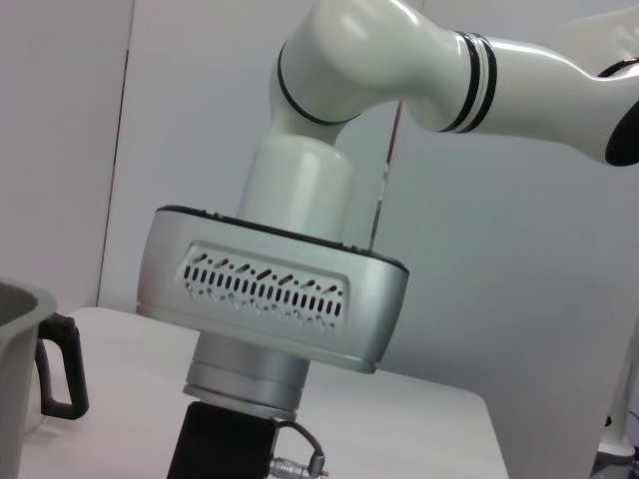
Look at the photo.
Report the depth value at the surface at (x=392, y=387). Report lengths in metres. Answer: 0.799
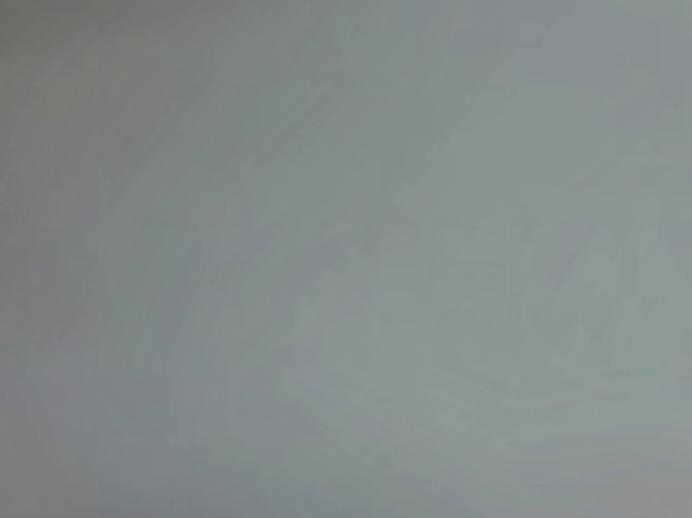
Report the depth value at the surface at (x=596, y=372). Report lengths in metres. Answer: 0.215
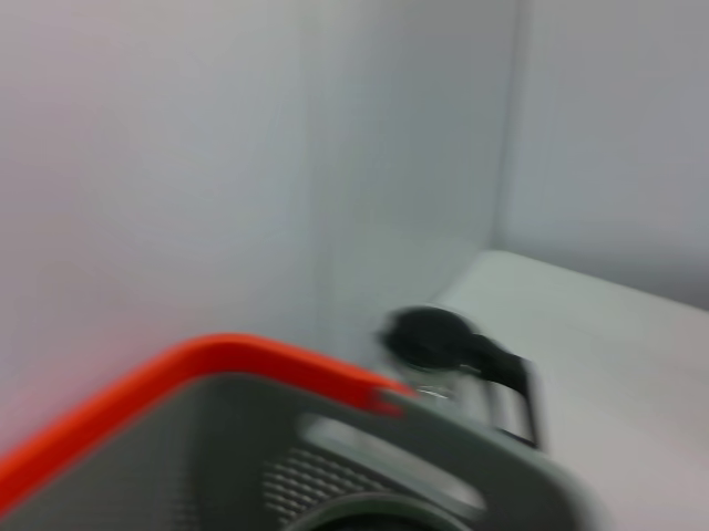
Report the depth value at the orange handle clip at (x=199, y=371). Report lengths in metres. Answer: 0.415
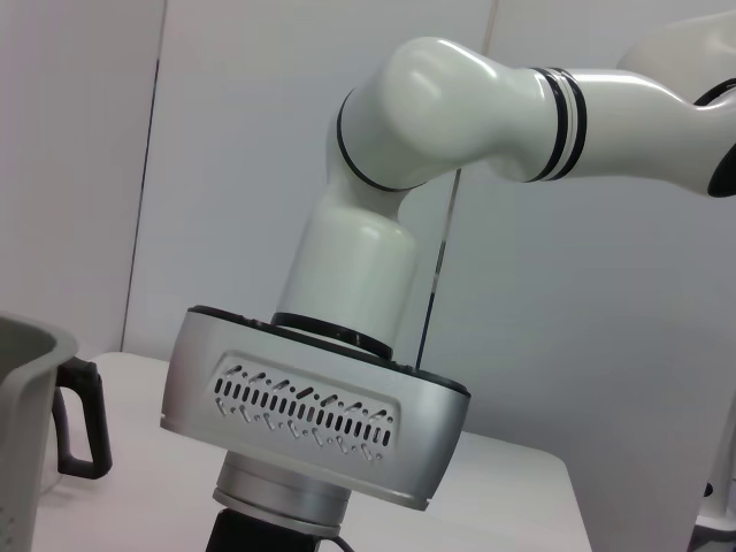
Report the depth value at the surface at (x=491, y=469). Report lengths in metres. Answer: 0.758
